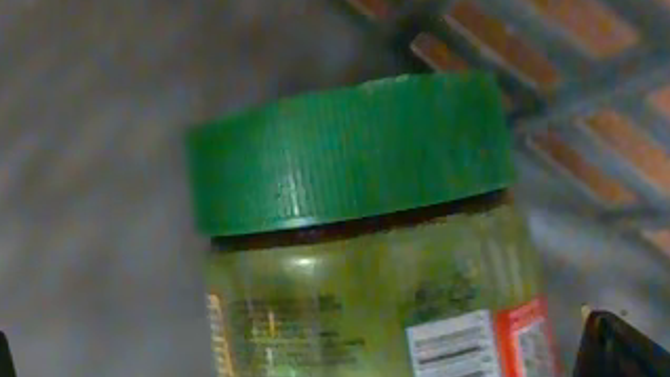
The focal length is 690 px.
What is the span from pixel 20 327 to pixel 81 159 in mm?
45

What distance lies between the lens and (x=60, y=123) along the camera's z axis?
17.2cm

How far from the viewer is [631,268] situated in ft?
0.595

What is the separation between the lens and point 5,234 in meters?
0.171

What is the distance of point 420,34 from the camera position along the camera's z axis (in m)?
0.153

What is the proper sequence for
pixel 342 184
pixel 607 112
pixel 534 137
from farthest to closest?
pixel 534 137
pixel 607 112
pixel 342 184

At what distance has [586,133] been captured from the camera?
0.143 m

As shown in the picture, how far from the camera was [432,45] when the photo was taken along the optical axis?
0.154 meters

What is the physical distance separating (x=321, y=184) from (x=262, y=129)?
0.044 ft

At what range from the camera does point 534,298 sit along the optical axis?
0.392 ft

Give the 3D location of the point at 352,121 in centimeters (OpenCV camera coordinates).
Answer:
(0.3, -1.1, 10.9)

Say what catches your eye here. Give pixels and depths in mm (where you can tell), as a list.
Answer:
- printed barcode [460,375]
- grey plastic lattice basket [5,146]: 170 mm
- ridged green screw lid [355,156]: 109 mm
- clear glass jar [373,356]

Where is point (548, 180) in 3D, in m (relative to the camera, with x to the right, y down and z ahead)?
(0.052, -0.002, 0.174)

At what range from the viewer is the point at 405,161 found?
0.360 ft

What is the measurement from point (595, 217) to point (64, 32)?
143 millimetres

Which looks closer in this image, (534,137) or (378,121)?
(378,121)

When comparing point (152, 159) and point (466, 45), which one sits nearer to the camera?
point (466, 45)
